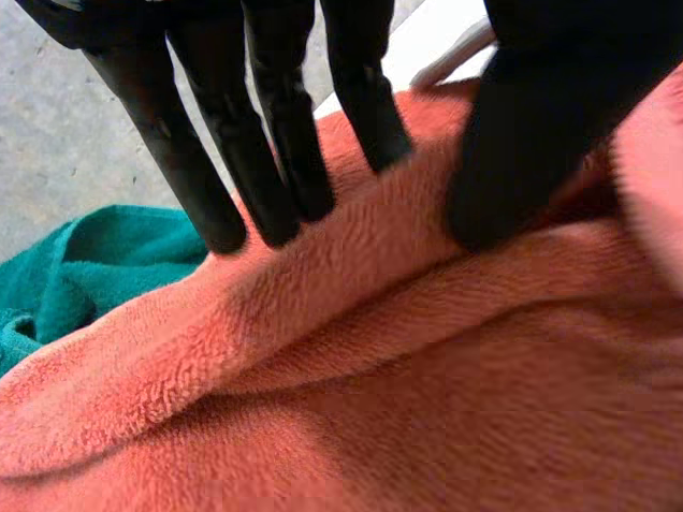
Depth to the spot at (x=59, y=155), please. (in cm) I'd say 49.4 centimetres.
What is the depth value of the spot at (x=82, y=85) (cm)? I'd estimate 49.3 centimetres.
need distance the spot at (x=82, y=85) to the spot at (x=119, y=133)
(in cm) 6.3 centimetres or so.
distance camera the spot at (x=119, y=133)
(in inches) Its depth is about 20.5 inches.
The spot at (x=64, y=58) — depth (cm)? Its depth is about 48.1 centimetres.
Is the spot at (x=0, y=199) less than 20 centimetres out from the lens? No.
